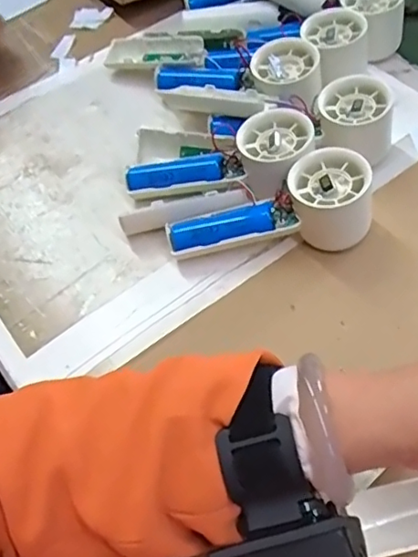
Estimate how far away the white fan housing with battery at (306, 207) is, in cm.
42.5
